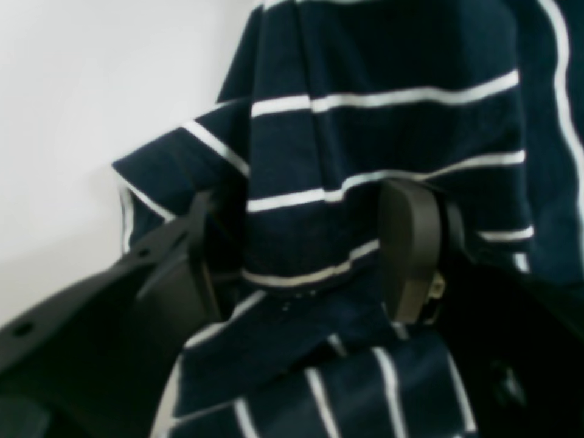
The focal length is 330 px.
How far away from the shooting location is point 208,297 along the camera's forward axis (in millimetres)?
89

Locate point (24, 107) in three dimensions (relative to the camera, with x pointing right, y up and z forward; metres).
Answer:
(-0.083, 0.035, 0.111)

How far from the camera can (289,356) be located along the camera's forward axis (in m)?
0.119

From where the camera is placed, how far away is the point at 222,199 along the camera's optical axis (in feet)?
0.318

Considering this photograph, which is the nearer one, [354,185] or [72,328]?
[72,328]

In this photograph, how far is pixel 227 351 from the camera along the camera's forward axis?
0.121m

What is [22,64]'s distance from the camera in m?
0.106

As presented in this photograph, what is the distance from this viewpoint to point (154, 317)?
0.250ft

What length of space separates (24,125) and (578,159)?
196 millimetres

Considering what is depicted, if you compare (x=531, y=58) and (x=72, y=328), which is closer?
(x=72, y=328)

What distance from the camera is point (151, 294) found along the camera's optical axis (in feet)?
0.244

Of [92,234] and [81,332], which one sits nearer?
[81,332]

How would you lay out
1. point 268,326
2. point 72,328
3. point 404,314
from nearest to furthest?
point 72,328
point 404,314
point 268,326

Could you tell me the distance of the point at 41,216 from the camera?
0.404ft

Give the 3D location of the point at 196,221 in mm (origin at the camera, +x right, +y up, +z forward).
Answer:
(-24, -1, 88)

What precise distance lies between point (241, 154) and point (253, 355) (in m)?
0.071

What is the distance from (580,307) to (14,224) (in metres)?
0.167

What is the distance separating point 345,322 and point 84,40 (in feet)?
0.399

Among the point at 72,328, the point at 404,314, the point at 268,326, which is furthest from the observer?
the point at 268,326

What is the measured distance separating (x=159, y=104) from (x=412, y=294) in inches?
3.71

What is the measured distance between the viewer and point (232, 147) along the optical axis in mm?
103

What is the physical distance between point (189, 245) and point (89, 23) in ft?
0.243

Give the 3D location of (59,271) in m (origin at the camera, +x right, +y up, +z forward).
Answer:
(-0.086, -0.019, 0.130)
